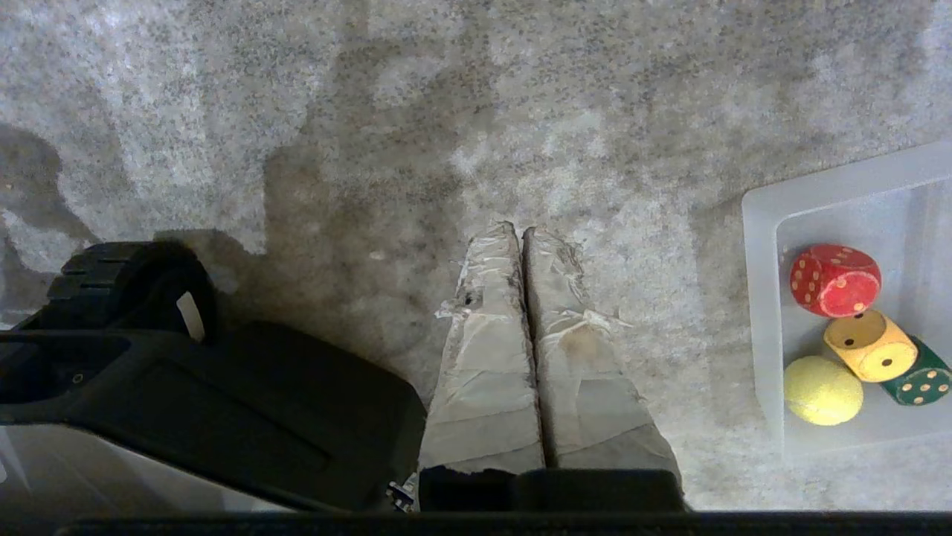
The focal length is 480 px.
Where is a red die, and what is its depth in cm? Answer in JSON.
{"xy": [834, 280], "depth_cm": 40.4}
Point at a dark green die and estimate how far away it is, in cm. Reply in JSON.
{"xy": [918, 379], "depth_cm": 43.1}
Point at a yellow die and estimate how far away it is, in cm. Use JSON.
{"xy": [869, 346], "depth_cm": 41.9}
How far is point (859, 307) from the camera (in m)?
0.417
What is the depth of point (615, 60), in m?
0.366
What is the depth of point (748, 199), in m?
0.403
